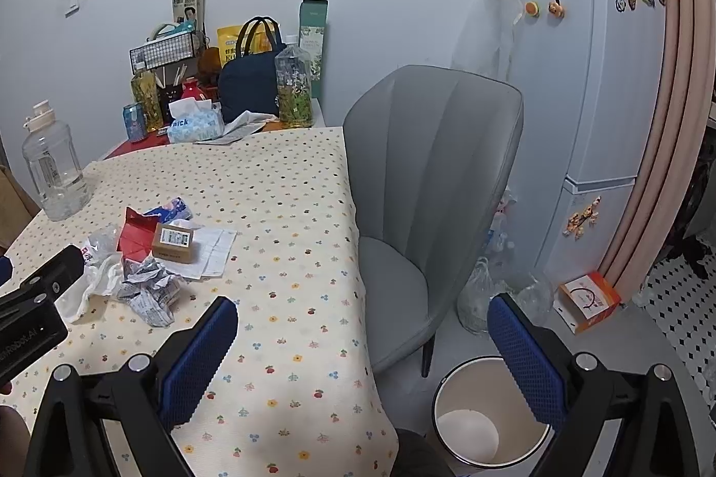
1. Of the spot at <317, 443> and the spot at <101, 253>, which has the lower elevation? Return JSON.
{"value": "spot at <317, 443>"}
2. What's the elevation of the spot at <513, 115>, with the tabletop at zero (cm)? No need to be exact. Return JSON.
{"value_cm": 11}
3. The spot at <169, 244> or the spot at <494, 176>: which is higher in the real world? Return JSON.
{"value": "spot at <169, 244>"}
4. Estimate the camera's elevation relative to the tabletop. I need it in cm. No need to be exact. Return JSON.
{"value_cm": 24}
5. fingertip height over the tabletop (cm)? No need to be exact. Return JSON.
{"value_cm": 14}
